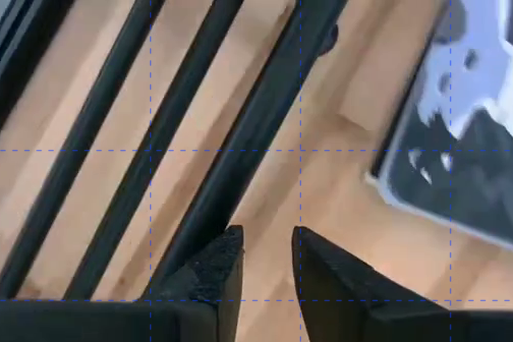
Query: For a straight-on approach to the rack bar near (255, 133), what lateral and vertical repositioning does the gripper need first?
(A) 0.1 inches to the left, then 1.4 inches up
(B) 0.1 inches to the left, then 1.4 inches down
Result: (A)
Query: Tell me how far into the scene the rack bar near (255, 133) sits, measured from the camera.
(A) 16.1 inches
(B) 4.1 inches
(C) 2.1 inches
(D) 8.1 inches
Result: (B)
